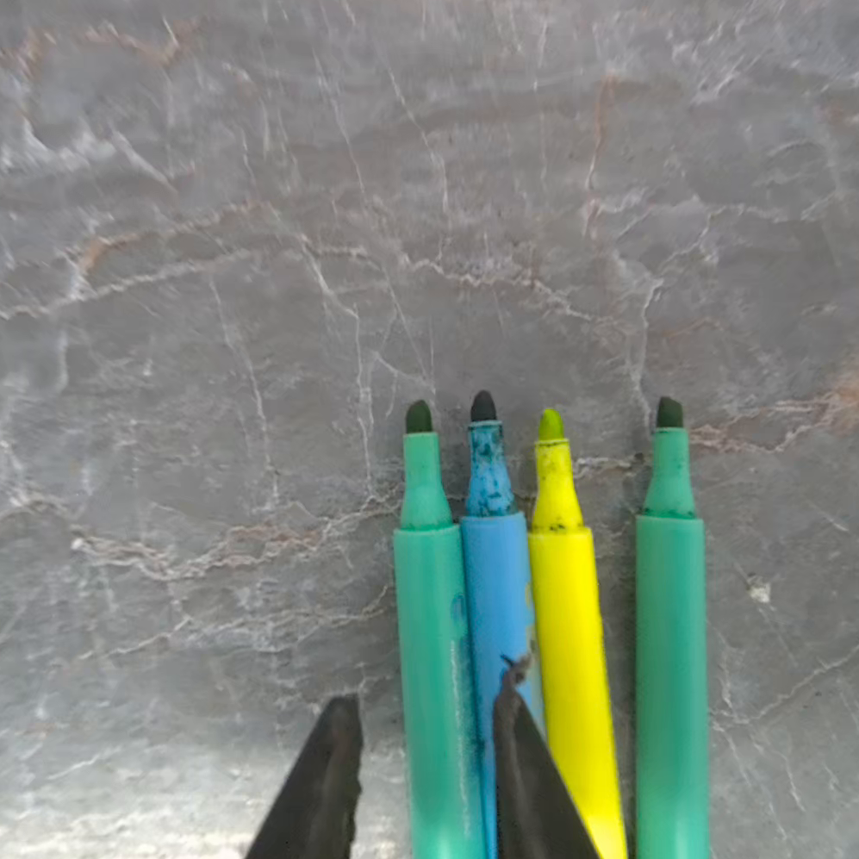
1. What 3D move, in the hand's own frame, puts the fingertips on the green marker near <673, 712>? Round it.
right by 6 centimeters, down by 3 centimeters, forward by 2 centimeters
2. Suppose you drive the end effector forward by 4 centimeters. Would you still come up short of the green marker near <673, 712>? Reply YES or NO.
NO
